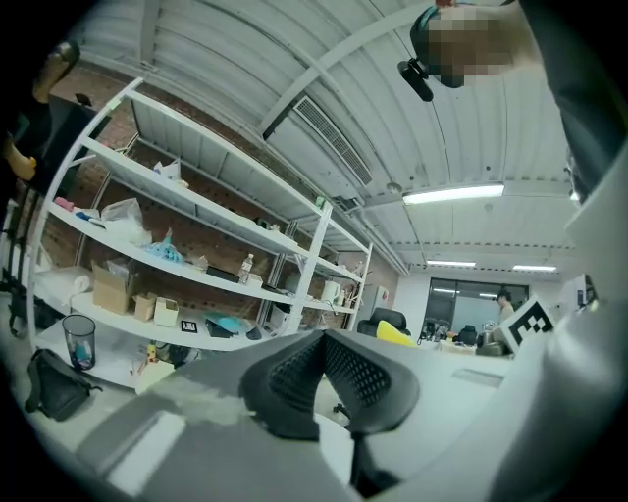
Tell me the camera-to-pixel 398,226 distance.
Roughly 9.1 feet

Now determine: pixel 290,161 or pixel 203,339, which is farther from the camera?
Pixel 290,161

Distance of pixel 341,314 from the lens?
Roughly 8.4 feet

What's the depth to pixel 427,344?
Roughly 10.5 feet

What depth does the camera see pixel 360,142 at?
Roughly 4.7 feet

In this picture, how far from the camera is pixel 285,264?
Roughly 5.8 feet

